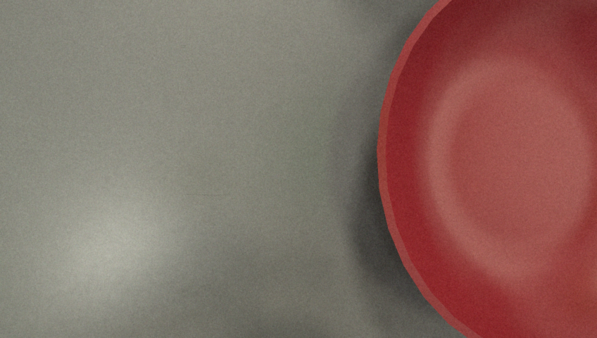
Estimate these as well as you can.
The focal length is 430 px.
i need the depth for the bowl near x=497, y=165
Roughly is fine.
7 inches

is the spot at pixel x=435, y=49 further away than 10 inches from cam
no

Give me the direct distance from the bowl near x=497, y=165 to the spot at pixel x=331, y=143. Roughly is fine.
3 inches

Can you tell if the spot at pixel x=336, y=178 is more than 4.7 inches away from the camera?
yes

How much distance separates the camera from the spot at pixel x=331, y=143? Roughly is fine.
7 inches

